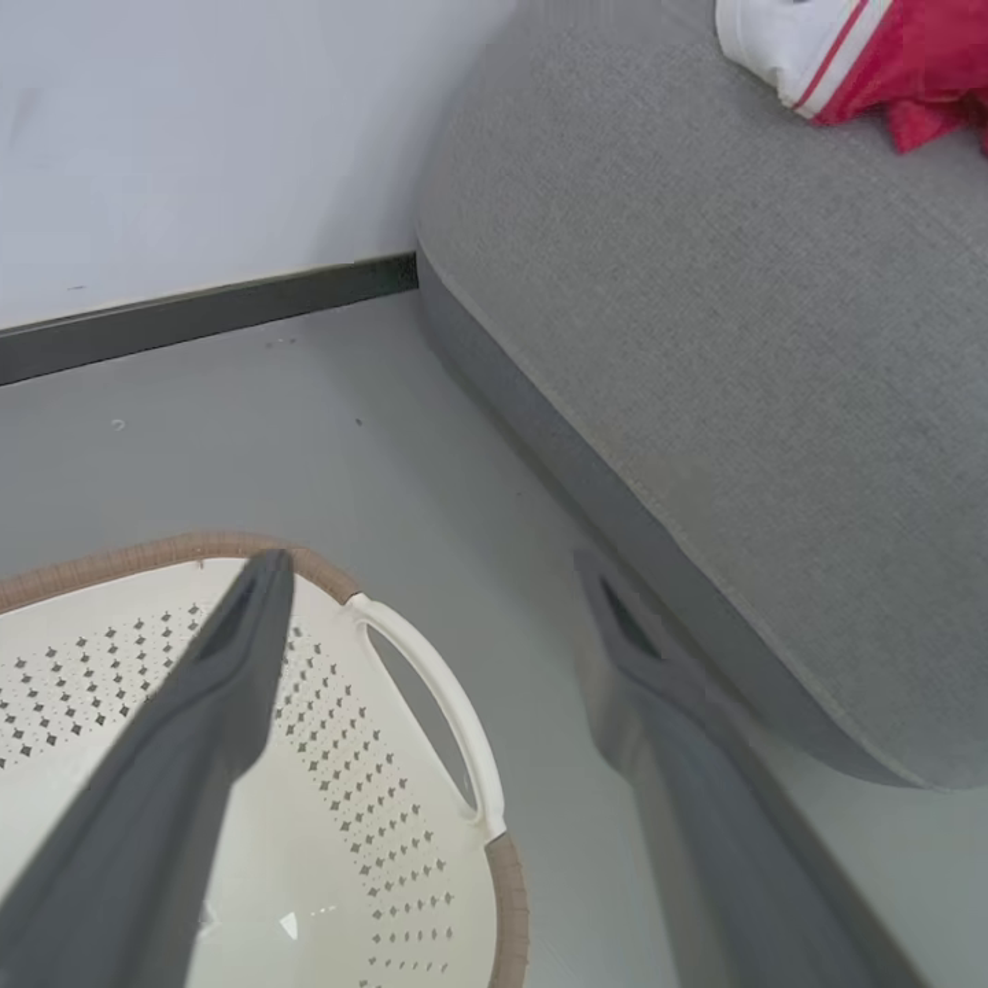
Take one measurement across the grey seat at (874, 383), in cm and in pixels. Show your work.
Actual size ≈ 36.3 cm
Endpoints: (752, 705), (970, 135)
Size in pixels = √((970 − 752)² + (705 − 135)²) = 610 px
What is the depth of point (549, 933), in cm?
38.0
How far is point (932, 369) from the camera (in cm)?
30.5
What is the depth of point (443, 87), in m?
0.499
